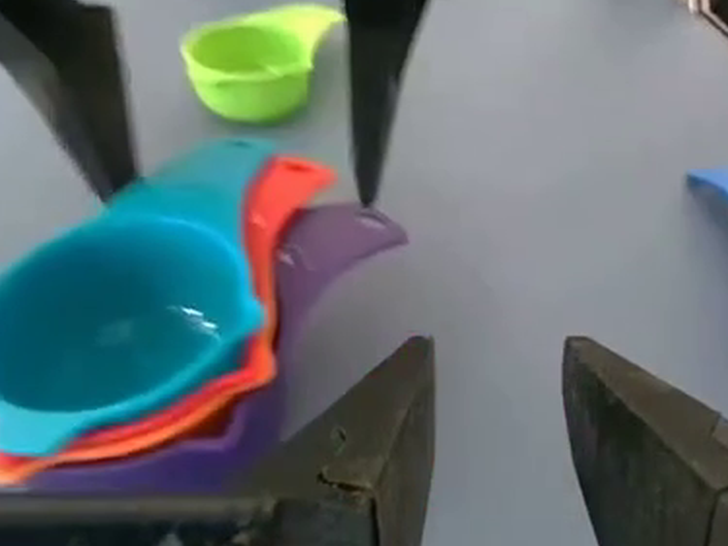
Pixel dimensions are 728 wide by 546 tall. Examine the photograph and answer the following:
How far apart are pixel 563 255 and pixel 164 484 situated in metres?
0.197

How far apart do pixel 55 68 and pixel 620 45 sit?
386 millimetres

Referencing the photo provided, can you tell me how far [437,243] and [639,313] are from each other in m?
0.097

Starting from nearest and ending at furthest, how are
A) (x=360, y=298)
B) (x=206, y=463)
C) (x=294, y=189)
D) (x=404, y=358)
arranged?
(x=404, y=358), (x=206, y=463), (x=294, y=189), (x=360, y=298)

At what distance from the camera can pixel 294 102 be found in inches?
13.70

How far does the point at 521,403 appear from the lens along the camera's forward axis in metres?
0.239

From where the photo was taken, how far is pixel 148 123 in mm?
350

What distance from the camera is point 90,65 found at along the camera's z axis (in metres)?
0.215

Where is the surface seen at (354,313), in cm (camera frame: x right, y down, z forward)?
(-0.3, 1.7, 26.5)

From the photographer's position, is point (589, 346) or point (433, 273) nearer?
point (589, 346)

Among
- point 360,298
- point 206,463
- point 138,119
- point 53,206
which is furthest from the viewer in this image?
point 138,119

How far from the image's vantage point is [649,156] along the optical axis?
0.345 meters

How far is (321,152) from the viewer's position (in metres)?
0.337

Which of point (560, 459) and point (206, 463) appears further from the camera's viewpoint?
point (560, 459)

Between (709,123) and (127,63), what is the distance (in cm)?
36.3

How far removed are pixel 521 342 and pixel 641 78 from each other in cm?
25.5

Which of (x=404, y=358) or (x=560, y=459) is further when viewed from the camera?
(x=560, y=459)

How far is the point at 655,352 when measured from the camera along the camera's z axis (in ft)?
0.837

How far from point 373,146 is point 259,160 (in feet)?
0.189

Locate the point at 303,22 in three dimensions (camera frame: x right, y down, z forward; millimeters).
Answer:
(-35, -149, 377)

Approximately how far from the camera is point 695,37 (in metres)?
0.457

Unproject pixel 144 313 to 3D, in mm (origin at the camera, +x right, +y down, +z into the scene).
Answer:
(-69, 13, 213)

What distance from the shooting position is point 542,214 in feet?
1.013
